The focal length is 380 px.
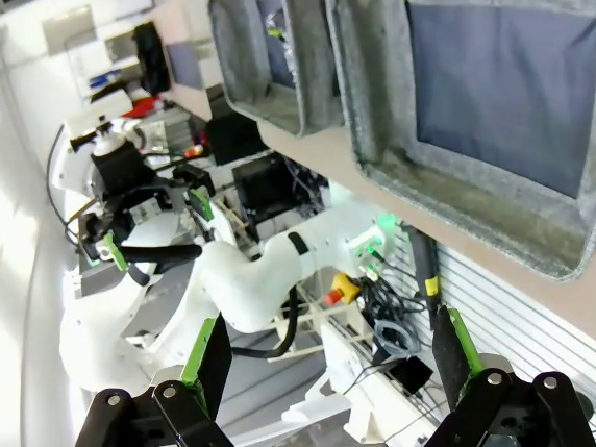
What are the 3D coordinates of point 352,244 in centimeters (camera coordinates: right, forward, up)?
(11.6, 80.5, -4.4)

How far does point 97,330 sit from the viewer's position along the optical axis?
0.579 metres

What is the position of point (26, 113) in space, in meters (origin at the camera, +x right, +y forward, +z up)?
(-3.755, 4.152, 1.512)

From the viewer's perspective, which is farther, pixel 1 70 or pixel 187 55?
pixel 1 70

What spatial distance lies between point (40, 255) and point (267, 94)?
3777mm

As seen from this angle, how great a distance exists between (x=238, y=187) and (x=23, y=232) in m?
2.411

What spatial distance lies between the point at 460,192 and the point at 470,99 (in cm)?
9.7

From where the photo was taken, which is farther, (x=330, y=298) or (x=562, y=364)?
(x=330, y=298)

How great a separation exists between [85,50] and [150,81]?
324.2 centimetres

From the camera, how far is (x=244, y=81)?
0.680m

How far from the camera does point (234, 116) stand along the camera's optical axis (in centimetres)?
169.6

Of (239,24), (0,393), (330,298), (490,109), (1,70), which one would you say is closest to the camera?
(490,109)

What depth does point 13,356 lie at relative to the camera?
76.76 inches

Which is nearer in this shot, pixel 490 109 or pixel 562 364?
pixel 490 109

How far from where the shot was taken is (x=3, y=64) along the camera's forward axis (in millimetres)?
3596

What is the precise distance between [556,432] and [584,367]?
55.9 cm

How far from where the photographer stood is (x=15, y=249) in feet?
9.076

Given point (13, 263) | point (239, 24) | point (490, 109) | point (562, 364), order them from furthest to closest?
point (13, 263)
point (239, 24)
point (562, 364)
point (490, 109)

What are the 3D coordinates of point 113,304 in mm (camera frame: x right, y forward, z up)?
(-321, 598, -141)

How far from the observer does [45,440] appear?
1.787 metres

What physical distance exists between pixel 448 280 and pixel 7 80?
18.170ft

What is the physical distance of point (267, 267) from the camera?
747mm

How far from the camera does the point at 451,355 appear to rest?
0.114 m
